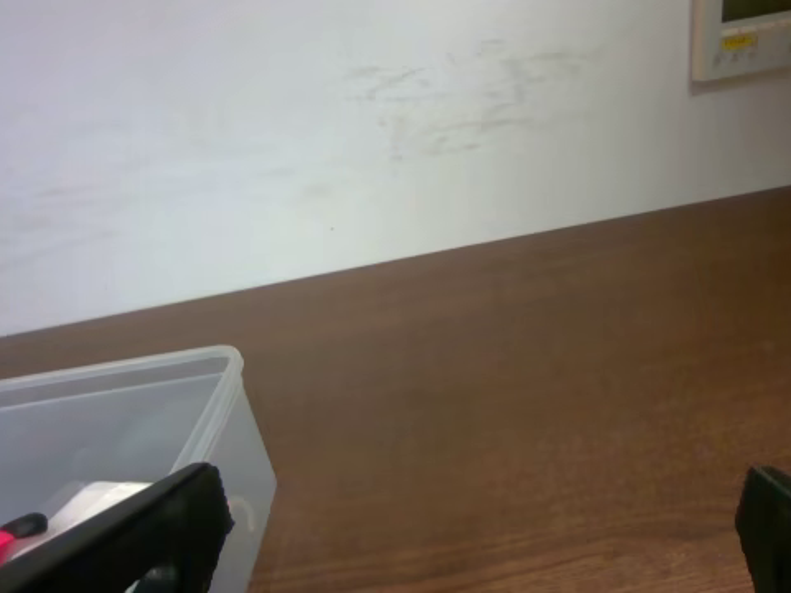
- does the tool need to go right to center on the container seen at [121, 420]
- No.
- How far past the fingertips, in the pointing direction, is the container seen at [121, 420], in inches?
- Roughly 7.0 inches.
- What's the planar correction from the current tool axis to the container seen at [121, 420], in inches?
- Left by 8.2 inches and down by 4.9 inches.
